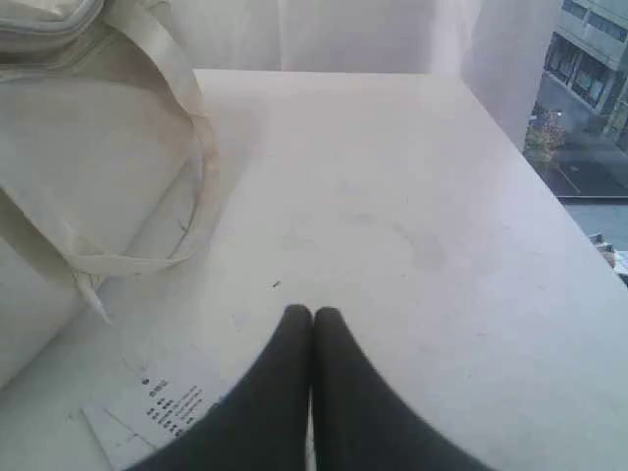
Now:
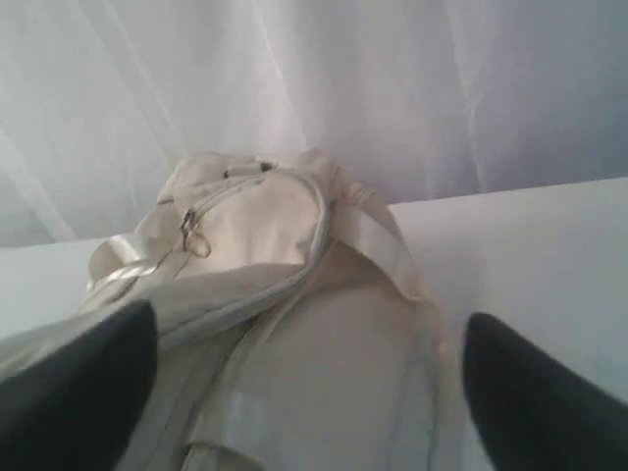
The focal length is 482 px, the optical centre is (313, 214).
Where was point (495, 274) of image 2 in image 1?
[275, 126]
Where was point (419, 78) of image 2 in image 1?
out of view
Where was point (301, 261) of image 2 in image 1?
[59, 14]
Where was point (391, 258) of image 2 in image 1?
[169, 60]
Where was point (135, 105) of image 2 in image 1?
out of view
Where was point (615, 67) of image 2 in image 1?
out of view
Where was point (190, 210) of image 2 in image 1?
out of view
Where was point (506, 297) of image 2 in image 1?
[280, 142]
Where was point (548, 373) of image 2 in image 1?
on the gripper
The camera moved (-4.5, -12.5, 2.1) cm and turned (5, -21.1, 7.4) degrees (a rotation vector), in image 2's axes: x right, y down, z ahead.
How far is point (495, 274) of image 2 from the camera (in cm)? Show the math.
In image 1: (275, 126)
Lens distortion: small
Corrected for the turn = (275, 126) rotated by (-5, 21.1, -7.4) degrees = (447, 161)
Shift in y = 161 - 274 = -113 px
Pixels from centre = 161 - 214 = -53 px
Depth = (focal length × move down - pixels from centre × move ahead) / shift = (482 × (-12.5) - (-53) × 2.1) / (-113) = (-6025 - (-111.3)) / (-113) = -5913.7 / (-113) = 52.3 cm
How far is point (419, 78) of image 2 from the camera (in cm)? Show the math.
In image 1: out of view, so can't triangulate
Depth ≈ 65.9 cm
